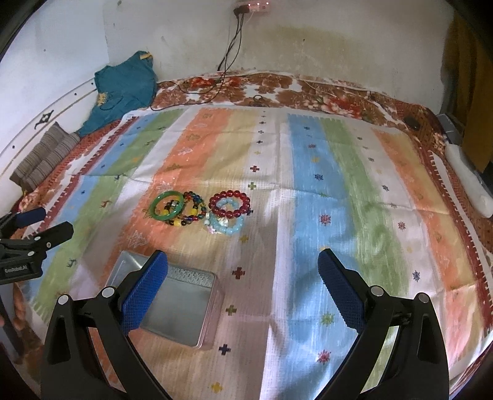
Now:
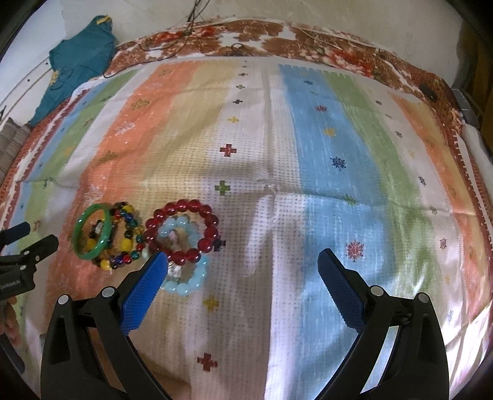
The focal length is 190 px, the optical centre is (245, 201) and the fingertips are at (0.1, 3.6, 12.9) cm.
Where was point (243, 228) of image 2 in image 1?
[262, 204]
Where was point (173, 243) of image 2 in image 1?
[224, 210]
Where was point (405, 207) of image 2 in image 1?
[365, 201]
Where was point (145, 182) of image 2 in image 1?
[206, 181]
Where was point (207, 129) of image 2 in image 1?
[243, 157]
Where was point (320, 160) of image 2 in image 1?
[307, 174]
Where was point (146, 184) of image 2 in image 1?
[206, 182]
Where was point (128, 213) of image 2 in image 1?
[196, 195]
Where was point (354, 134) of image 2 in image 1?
[332, 160]
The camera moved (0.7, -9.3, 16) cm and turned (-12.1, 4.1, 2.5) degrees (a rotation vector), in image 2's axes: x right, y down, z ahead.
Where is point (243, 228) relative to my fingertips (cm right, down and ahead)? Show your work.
Same point in image 1: (262, 204)
Lens distortion: small
Corrected for the turn = (262, 204) rotated by (12.1, -4.1, -2.5) degrees = (248, 163)
Disparity in y = 163 − 228 = -65 px
Pixels from centre = 163 − 201 = -38 px
Depth = (focal length × move down − pixels from centre × move ahead) / disparity = (190 × (-9.3) − (-38) × 16) / (-65) = (-1767 − (-608)) / (-65) = -1159 / (-65) = 17.8 cm
Right of the camera = (x − centre x) × depth / focal length = (243 − 245) × 17.8 / 190 = -0.2 cm
Down from the camera = (y − centre y) × depth / focal length = (228 − 201) × 17.8 / 190 = 2.5 cm
Offset = (right, down, depth) − fingertips = (-0.2, 2.5, 17.8) − (0.1, 3.6, 12.9) = (-0.3, -1.1, 4.9) cm
If I closed now, would that point be between the fingertips? no
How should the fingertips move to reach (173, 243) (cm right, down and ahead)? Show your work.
Same point in image 1: (224, 210)
Lens distortion: small
Corrected for the turn = (224, 210) rotated by (12.1, -4.1, -2.5) degrees = (209, 171)
Disparity in y = 171 − 243 = -72 px
Pixels from centre = 171 − 201 = -30 px
Depth = (focal length × move down − pixels from centre × move ahead) / disparity = (190 × (-9.3) − (-30) × 16) / (-72) = (-1767 − (-480)) / (-72) = -1287 / (-72) = 17.9 cm
Right of the camera ≈ -7.3 cm
Down from the camera ≈ 4.3 cm
Offset = (right, down, depth) − fingertips = (-7.3, 4.3, 17.9) − (0.1, 3.6, 12.9) = (-7.4, 0.7, 5.0) cm
If I closed now, would that point be between the fingertips? no
